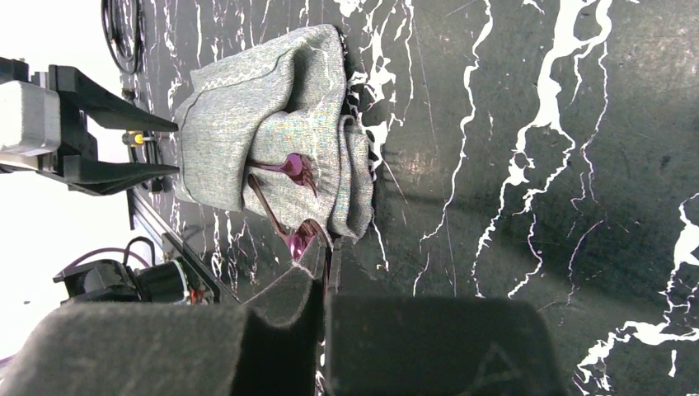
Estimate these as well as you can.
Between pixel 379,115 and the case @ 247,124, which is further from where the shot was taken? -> the case @ 247,124
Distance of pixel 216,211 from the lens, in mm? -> 425 mm
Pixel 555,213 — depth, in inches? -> 6.2 in
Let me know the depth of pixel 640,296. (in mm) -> 140 mm
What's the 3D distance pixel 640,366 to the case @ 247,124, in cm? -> 26.0 cm
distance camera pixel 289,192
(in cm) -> 26.9 cm
